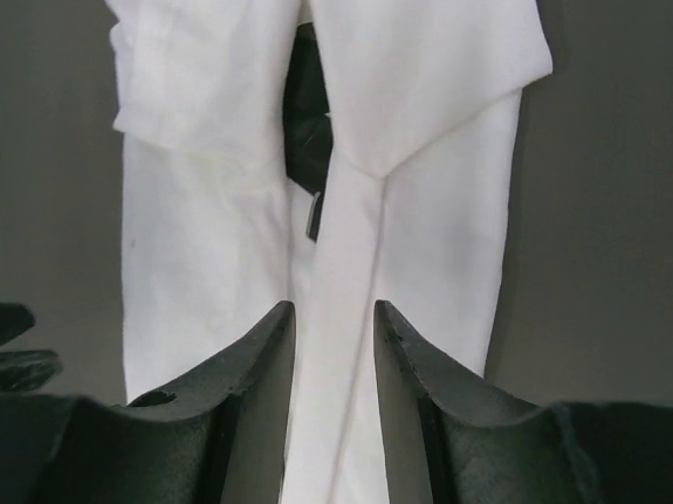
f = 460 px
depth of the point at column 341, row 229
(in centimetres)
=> Roughly 21.6 cm
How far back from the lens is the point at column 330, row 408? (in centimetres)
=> Roughly 22.6 cm
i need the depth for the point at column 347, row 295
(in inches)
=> Roughly 8.6 in
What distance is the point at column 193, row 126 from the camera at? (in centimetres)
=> Roughly 24.5 cm
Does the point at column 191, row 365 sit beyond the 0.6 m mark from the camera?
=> No
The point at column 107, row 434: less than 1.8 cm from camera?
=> No
